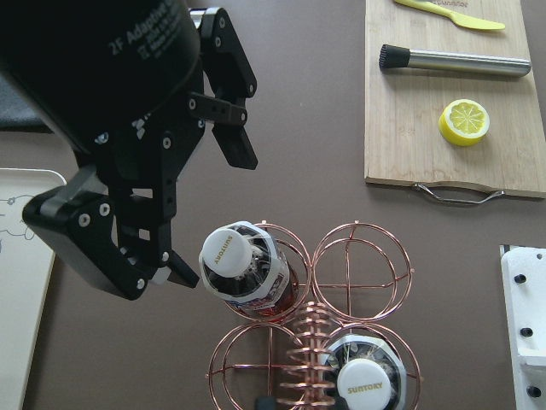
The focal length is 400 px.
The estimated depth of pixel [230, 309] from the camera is 0.458 m.
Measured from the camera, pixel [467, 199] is 0.514 m away.
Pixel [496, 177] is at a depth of 0.513 m.
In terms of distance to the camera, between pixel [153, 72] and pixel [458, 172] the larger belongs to pixel [458, 172].
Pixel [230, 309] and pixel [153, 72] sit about 0.349 m from each other.
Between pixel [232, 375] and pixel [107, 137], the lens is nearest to pixel [107, 137].
